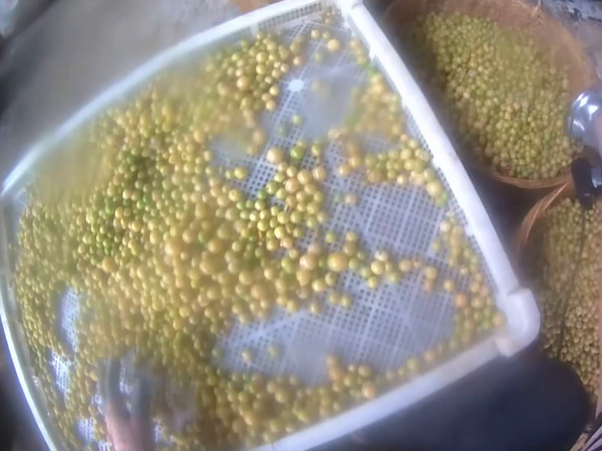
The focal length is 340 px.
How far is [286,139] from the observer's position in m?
0.435

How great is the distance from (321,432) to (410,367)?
13.4 cm

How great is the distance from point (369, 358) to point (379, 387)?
0.127 feet

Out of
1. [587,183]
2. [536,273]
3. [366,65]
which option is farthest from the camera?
[536,273]

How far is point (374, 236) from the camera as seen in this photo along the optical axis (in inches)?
15.91

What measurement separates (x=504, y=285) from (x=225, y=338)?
349 millimetres

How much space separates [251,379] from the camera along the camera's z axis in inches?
14.84

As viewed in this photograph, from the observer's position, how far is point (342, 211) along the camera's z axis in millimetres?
415

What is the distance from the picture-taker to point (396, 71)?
1.325 feet

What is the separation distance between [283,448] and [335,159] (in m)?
0.363

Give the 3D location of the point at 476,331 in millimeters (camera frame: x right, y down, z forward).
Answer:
(211, 131, 357)

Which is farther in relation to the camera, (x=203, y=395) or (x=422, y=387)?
(x=203, y=395)

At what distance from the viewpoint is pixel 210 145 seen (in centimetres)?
45.1

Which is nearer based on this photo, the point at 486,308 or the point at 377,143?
the point at 486,308

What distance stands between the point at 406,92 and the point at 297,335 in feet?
1.103

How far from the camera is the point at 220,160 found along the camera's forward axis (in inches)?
17.52

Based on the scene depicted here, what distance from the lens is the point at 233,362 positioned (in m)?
0.391

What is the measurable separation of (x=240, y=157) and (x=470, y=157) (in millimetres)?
398

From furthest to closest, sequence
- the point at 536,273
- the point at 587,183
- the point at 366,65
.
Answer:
the point at 536,273 > the point at 366,65 > the point at 587,183

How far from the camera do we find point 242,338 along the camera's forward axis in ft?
1.310

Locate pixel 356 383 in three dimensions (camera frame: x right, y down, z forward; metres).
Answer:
(0.058, 0.183, 0.356)

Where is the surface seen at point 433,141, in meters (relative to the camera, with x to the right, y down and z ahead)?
(0.159, -0.106, 0.383)

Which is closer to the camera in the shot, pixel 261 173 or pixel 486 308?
pixel 486 308
